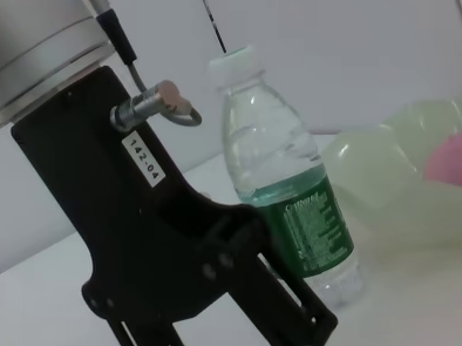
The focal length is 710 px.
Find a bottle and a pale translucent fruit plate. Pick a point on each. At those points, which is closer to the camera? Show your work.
Bottle: at (274, 164), depth ≈ 44.5 cm
Pale translucent fruit plate: at (376, 164), depth ≈ 61.0 cm
Comparison: 44.5 < 61.0
Closer: bottle
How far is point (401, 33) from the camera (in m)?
0.705
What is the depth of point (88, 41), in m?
0.270
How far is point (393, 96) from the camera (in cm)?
75.5
